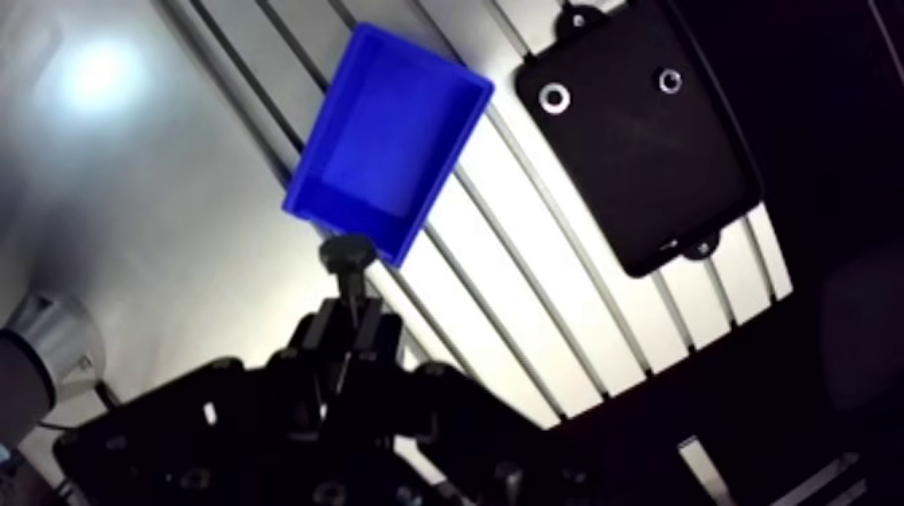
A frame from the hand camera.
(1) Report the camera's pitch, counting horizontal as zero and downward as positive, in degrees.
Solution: 69°
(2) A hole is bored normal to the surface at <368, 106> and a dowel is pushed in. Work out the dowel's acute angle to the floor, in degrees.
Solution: 87°
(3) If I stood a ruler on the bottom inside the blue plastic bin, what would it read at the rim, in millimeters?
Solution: 68 millimeters
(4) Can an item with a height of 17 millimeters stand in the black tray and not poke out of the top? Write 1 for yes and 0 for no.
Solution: 0
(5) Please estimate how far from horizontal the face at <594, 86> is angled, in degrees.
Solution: 2°
